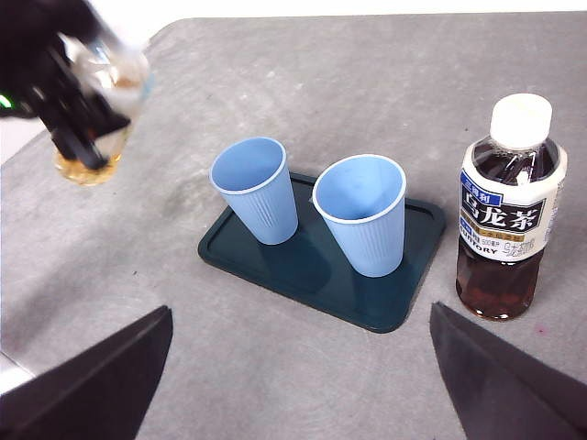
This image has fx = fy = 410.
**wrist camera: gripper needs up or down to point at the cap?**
up

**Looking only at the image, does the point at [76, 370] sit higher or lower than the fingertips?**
lower

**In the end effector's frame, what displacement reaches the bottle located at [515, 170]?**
right 128 mm, up 9 mm and forward 139 mm

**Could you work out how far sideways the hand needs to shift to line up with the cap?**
right 123 mm

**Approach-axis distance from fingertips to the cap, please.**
approx. 135 mm

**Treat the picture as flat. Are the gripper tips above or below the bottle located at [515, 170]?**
below

